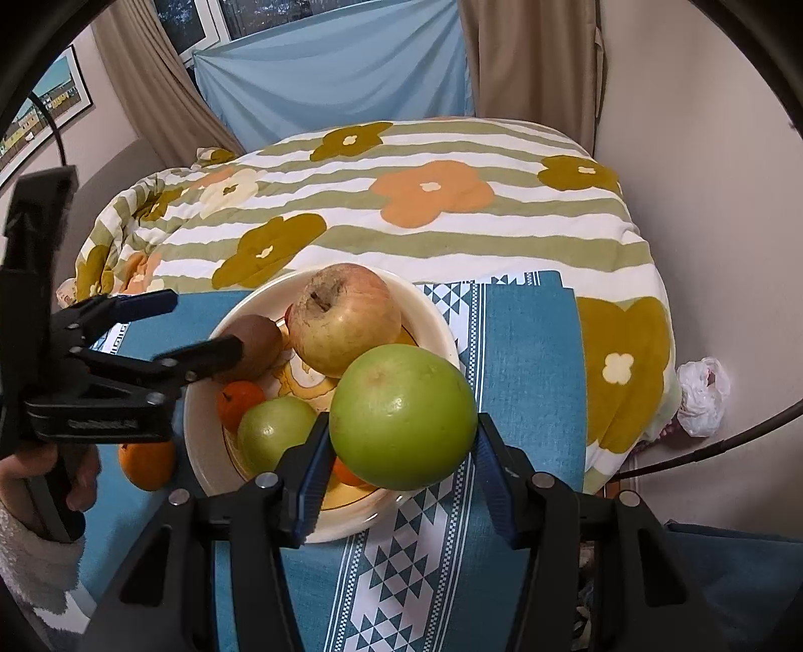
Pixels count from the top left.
**Question:** To pick up the green apple at 402,416, how wide is it across? No need to be exact.
**Answer:** roughly 48 millimetres

